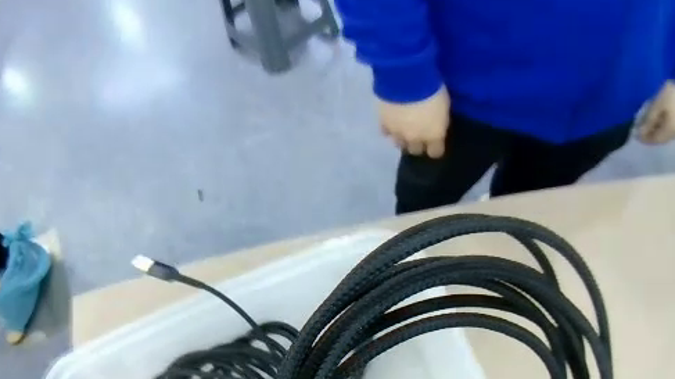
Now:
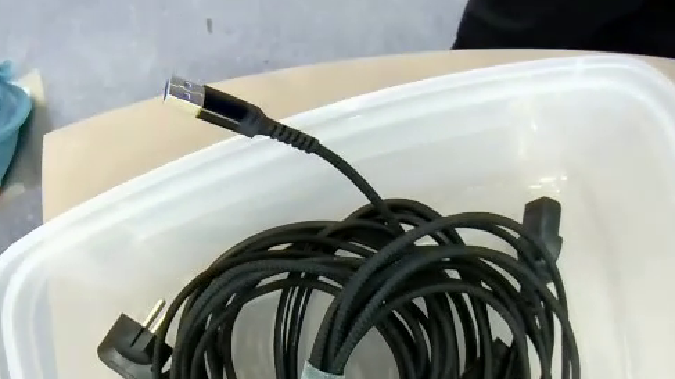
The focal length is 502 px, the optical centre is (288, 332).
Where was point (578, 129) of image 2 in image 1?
hidden
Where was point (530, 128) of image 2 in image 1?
hidden
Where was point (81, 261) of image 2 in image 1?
[98, 369]
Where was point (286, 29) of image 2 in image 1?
[264, 196]
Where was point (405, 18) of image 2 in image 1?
[364, 177]
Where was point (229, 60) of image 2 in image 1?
[218, 225]
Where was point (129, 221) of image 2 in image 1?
[124, 346]
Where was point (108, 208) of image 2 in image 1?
[113, 339]
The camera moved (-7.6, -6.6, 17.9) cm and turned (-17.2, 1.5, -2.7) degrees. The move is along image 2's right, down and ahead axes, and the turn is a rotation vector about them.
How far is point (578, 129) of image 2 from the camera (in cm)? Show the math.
In image 1: hidden, so can't triangulate
Depth ≈ 20.1 cm
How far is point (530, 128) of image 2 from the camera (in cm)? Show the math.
In image 1: hidden, so can't triangulate
Depth ≈ 20.7 cm
